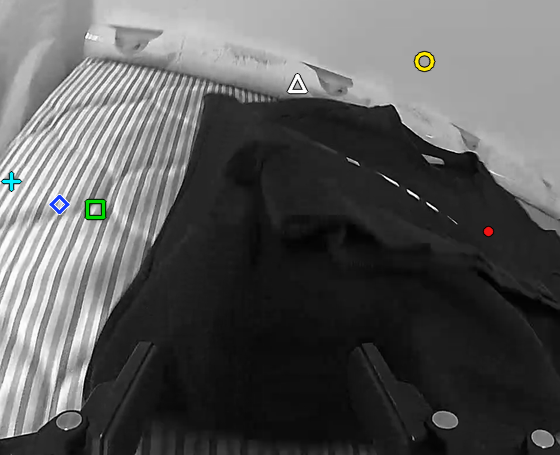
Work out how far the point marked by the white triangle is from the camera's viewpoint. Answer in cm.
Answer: 40.8
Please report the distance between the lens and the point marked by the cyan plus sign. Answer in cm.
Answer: 20.5
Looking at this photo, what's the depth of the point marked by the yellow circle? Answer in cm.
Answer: 44.8
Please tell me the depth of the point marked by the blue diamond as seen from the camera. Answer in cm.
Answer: 20.8
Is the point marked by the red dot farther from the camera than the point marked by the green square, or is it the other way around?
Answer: point marked by the red dot
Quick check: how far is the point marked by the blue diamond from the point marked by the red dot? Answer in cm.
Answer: 42.1
